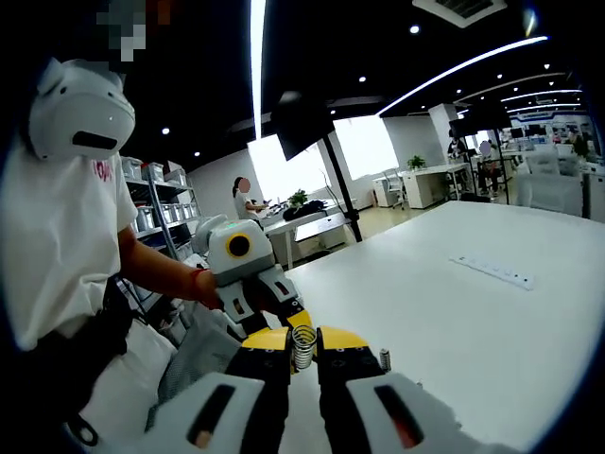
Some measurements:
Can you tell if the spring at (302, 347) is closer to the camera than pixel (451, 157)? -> yep
